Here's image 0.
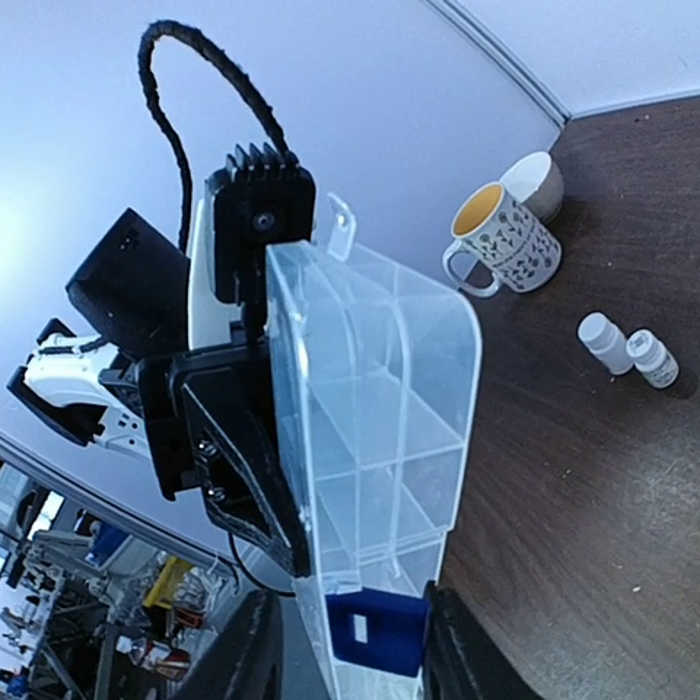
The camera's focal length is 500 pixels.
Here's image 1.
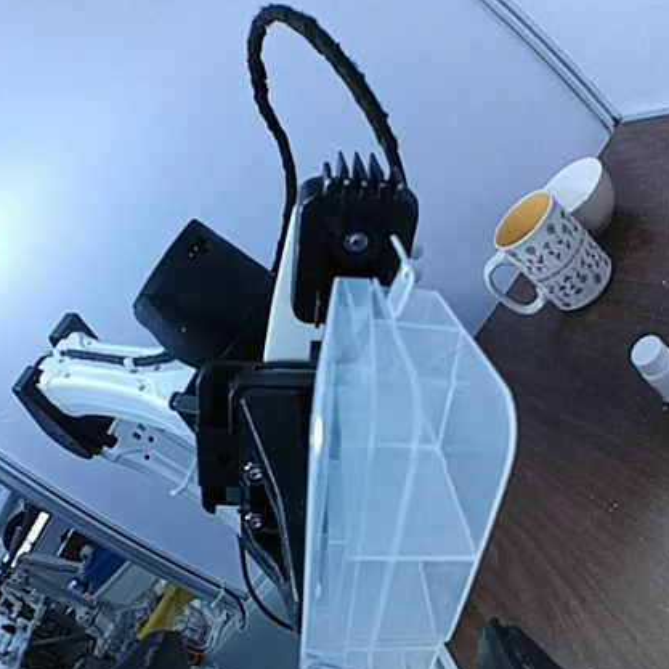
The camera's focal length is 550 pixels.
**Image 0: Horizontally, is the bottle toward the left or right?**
right

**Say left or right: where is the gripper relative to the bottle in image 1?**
left

